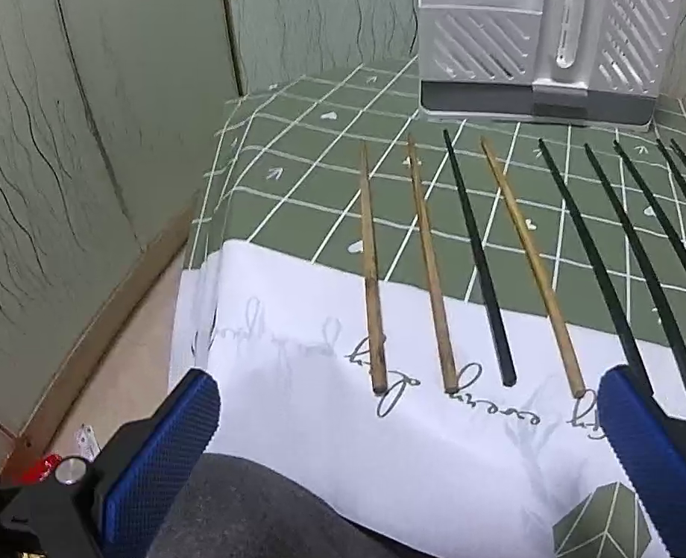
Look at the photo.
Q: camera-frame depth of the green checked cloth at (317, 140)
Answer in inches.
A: It's about 14.9 inches away.
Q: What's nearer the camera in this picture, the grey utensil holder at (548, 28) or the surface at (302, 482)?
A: The surface at (302, 482) is nearer the lens.
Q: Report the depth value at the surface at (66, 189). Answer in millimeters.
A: The camera is 636 millimeters from the surface at (66, 189).
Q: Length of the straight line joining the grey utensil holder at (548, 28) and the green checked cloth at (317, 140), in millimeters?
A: About 221 millimeters apart.
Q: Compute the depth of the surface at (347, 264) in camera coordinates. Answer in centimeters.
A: The camera is 27.7 centimeters from the surface at (347, 264).
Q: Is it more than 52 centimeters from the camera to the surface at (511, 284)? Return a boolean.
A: false
